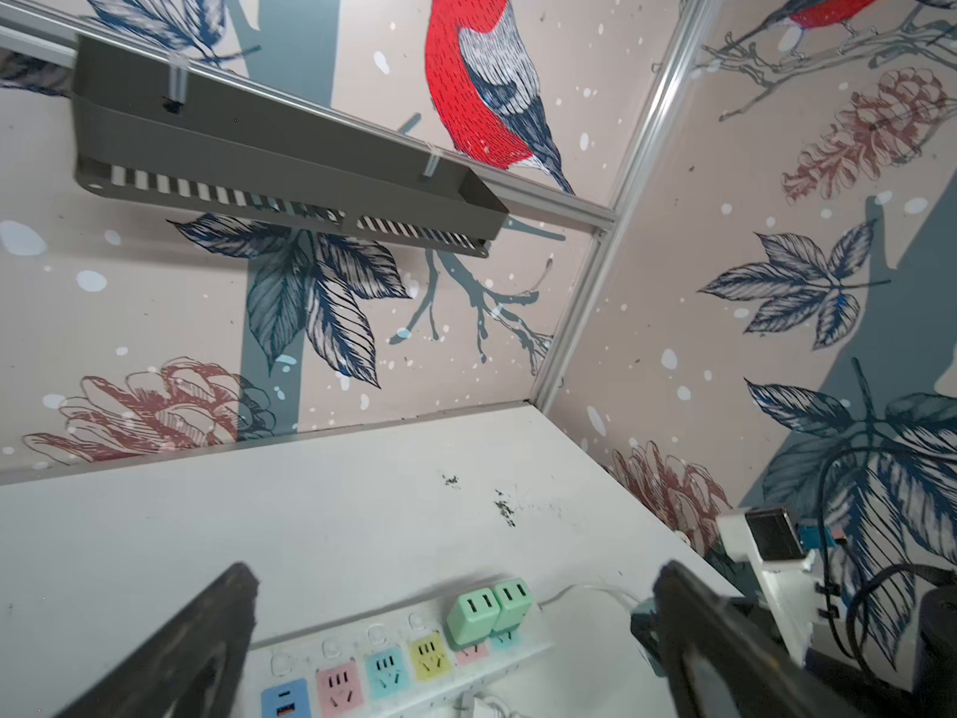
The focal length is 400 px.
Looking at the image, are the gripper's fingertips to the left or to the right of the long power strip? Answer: right
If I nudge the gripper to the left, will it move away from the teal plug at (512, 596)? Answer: yep
